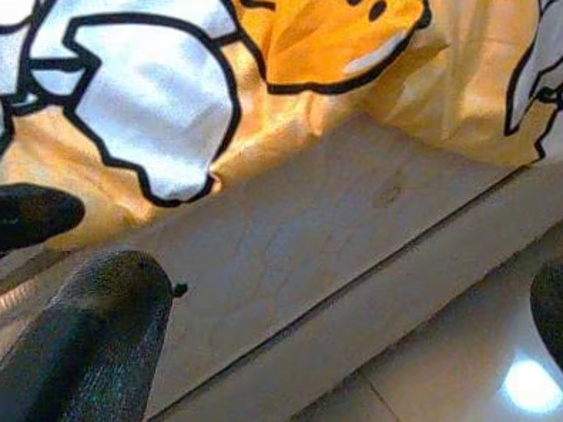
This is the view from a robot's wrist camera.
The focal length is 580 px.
What's the depth of pixel (69, 388) in this frame in centimetres?

7 cm.

Between pixel (194, 47) and pixel (458, 244), which is at greater depth?
[A] pixel (458, 244)
[B] pixel (194, 47)

A

What distance separates pixel (19, 71) from the camera?
[A] 92 cm
[B] 30 cm
[C] 53 cm

B

Check whether the distance from the camera to pixel (432, 414) is below 40 cm.
[A] No
[B] Yes

A

What distance separates pixel (64, 170) from the camera?
[A] 31 cm
[B] 9 cm
[C] 16 cm
[D] 60 cm

A

Measure pixel (69, 388) to pixel (458, 244), straight line.
[A] 61 cm
[B] 42 cm

A

So how far away from us is pixel (235, 113) in this picture?
[A] 22 cm
[B] 33 cm
[C] 14 cm

B

What's the length of the vector from pixel (64, 170) to pixel (19, 71)?
[A] 10 cm
[B] 5 cm

B

